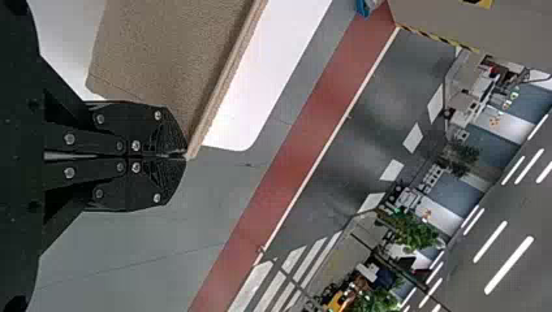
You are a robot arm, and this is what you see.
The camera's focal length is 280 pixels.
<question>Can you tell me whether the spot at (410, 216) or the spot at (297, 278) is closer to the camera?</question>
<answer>Comparing the spot at (410, 216) with the spot at (297, 278), the nearer to the camera is the spot at (297, 278).</answer>
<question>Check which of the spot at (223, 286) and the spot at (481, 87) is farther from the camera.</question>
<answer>Of the two, the spot at (223, 286) and the spot at (481, 87), the farther is the spot at (481, 87).</answer>
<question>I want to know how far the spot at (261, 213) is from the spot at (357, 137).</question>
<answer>A string stretched from the spot at (261, 213) to the spot at (357, 137) would measure 5.8 feet.</answer>
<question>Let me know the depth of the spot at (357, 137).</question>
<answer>From the lens, the spot at (357, 137) is about 12.4 feet away.</answer>
